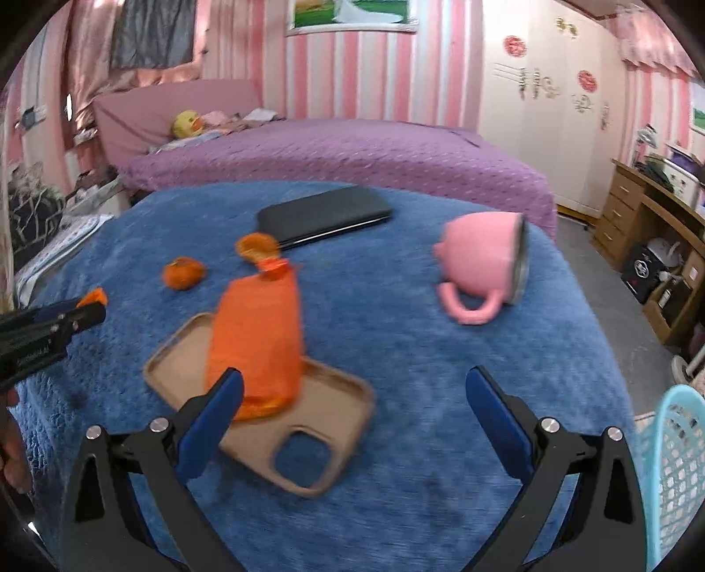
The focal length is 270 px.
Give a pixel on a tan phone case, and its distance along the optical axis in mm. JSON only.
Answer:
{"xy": [326, 396], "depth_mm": 146}

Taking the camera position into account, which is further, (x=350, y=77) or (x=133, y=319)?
(x=350, y=77)

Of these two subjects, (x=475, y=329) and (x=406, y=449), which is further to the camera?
(x=475, y=329)

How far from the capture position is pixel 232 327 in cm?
17.6

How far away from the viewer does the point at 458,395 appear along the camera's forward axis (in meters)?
0.148

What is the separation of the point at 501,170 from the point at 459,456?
94.0cm

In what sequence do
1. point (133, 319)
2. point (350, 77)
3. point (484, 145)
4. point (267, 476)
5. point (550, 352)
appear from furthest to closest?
1. point (350, 77)
2. point (484, 145)
3. point (133, 319)
4. point (550, 352)
5. point (267, 476)

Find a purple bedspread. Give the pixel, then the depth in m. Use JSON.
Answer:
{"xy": [344, 154], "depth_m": 0.855}

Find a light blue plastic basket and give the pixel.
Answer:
(674, 467)

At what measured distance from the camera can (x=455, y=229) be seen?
0.213 meters

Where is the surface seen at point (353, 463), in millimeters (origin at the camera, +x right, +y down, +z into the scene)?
(0, 88, 117)

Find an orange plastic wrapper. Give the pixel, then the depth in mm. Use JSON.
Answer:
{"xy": [258, 339], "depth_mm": 168}

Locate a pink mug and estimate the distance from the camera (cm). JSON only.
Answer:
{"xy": [485, 269], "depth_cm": 18.9}

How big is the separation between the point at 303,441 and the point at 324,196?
0.922 ft

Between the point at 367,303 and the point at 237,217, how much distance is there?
0.218m

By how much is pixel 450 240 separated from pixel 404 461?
0.171m

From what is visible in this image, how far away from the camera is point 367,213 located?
0.988 ft

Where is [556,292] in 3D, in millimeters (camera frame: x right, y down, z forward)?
(200, 4, 212)

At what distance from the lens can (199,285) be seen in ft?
0.741

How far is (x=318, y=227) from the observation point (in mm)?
281

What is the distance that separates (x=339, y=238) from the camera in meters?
0.286

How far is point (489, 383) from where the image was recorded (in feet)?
0.289

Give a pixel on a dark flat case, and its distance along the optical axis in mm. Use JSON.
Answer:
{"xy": [324, 216], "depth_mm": 295}
